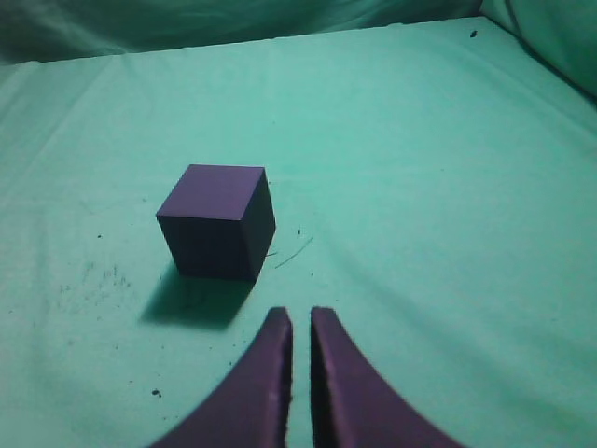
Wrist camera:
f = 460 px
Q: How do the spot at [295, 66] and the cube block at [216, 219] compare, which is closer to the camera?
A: the cube block at [216, 219]
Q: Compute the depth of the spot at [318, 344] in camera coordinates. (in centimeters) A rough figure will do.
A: 9 centimeters
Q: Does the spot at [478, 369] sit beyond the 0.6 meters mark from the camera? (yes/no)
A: no
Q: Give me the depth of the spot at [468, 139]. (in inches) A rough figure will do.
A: 16 inches
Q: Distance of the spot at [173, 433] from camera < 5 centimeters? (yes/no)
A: no
